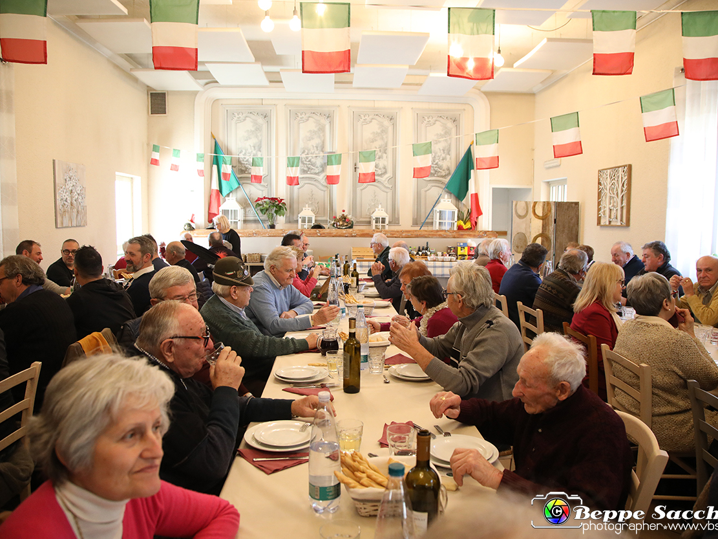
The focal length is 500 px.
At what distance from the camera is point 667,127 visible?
18.8 ft

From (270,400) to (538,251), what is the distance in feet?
12.0

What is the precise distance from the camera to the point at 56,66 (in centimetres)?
721

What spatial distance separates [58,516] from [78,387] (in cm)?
24

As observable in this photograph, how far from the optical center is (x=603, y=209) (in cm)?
814

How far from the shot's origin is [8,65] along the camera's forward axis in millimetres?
5980

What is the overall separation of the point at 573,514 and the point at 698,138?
21.1 feet

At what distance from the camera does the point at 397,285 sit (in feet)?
17.7

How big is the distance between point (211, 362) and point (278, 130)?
399 inches

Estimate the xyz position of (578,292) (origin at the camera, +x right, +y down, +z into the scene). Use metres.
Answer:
(1.76, 0.19, 4.00)

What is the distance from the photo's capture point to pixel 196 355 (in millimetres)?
1822

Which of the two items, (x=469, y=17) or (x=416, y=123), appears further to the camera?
(x=416, y=123)

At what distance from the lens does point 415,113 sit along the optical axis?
1153 centimetres

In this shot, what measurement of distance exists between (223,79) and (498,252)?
22.2 ft

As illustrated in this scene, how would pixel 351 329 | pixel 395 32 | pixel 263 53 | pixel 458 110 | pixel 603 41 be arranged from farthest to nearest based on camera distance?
pixel 458 110 > pixel 263 53 > pixel 395 32 > pixel 603 41 > pixel 351 329

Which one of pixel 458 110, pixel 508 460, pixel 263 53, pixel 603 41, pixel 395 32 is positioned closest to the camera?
pixel 508 460

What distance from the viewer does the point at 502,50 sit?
9.76 meters

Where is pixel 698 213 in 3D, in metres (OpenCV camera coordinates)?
(4.24, -0.70, 6.24)

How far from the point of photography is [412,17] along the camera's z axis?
830 cm

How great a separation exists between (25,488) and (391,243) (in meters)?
8.17

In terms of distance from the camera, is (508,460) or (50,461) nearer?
(50,461)

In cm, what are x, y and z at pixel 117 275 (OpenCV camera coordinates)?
(-305, 7, 640)

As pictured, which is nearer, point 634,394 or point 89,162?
point 634,394
